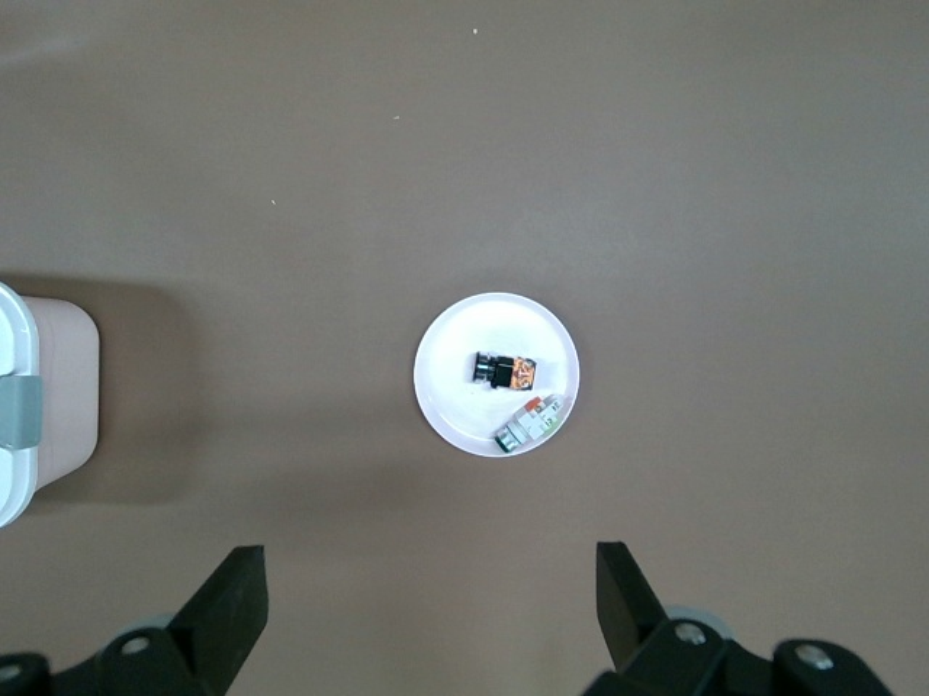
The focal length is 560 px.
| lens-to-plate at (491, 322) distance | 64.3 cm |
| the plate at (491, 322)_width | 18.6 cm |
